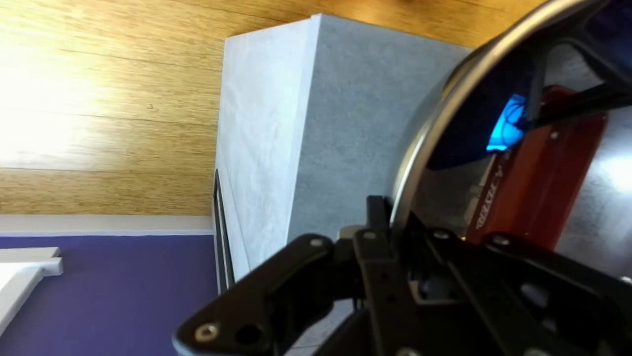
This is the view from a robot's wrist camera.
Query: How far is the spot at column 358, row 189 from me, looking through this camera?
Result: About 23.2 centimetres
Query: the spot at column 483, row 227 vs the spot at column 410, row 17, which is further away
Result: The spot at column 410, row 17
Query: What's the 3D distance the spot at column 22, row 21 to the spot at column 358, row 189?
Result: About 89.2 centimetres
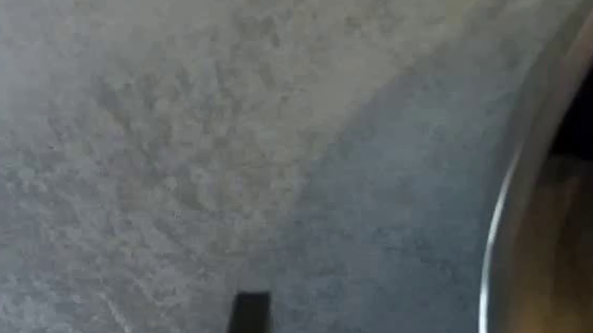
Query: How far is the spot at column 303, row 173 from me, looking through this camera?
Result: About 22.4 centimetres
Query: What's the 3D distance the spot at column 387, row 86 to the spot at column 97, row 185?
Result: About 8.5 centimetres
